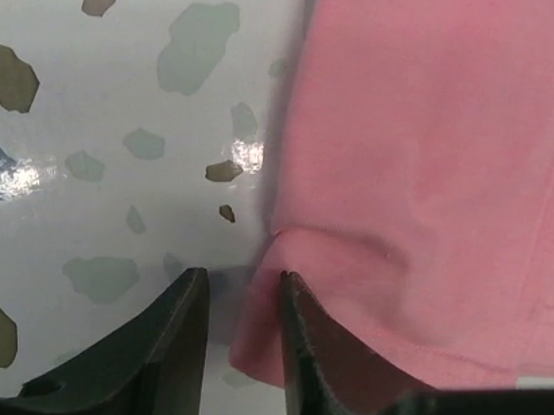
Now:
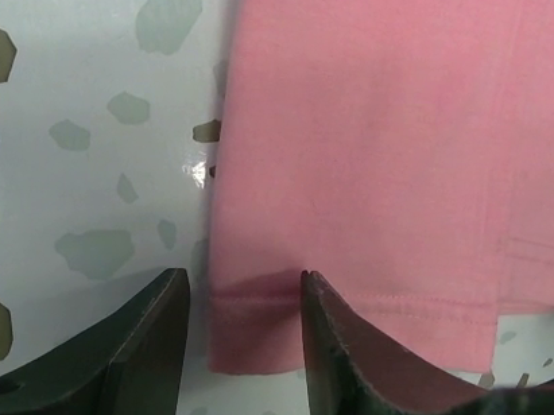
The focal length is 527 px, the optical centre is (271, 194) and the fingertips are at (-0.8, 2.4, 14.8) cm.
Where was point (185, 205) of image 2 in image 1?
[191, 240]
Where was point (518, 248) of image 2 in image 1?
[552, 316]
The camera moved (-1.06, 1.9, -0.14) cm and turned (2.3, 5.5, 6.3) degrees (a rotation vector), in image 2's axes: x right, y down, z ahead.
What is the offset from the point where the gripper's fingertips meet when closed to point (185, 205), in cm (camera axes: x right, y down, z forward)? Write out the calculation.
In image 1: (191, 240)
Lens distortion: small
Corrected for the turn = (191, 240) rotated by (-2.3, -5.5, -6.3) degrees = (145, 274)
Parallax in y = 274 - 205 = 69 px
Pixels from centre = 274 - 194 = 80 px
Depth = (focal length · move down - pixels from centre · move ahead) / parallax = (527 · 1.9 - 80 · (-0.14)) / 69 = (1001.3 - (-11.2)) / 69 = 1012.5 / 69 = 14.7 cm
Right of the camera = (x - centre x) · depth / focal length = (185 - 271) · 14.7 / 527 = -2.4 cm
Down from the camera = (y - centre y) · depth / focal length = (205 - 194) · 14.7 / 527 = 0.3 cm
Offset = (right, down, depth) - fingertips = (-2.4, 0.3, 14.7) - (-0.8, 2.4, 14.8) = (-1.6, -2.1, -0.1) cm
Is that point where the fingertips would close? maybe
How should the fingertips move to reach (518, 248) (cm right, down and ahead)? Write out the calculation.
In image 1: (552, 316)
Lens distortion: small
Corrected for the turn = (552, 316) rotated by (-2.3, -5.5, -6.3) degrees = (504, 304)
Parallax in y = 304 - 248 = 56 px
Pixels from centre = 304 - 194 = 110 px
Depth = (focal length · move down - pixels from centre · move ahead) / parallax = (527 · 1.9 - 110 · (-0.14)) / 56 = (1001.3 - (-15.4)) / 56 = 1016.7 / 56 = 18.2 cm
Right of the camera = (x - centre x) · depth / focal length = (518 - 271) · 18.2 / 527 = 8.5 cm
Down from the camera = (y - centre y) · depth / focal length = (248 - 194) · 18.2 / 527 = 1.9 cm
Offset = (right, down, depth) - fingertips = (8.5, 1.9, 18.2) - (-0.8, 2.4, 14.8) = (9.3, -0.5, 3.4) cm
Is that point where the fingertips would close? no
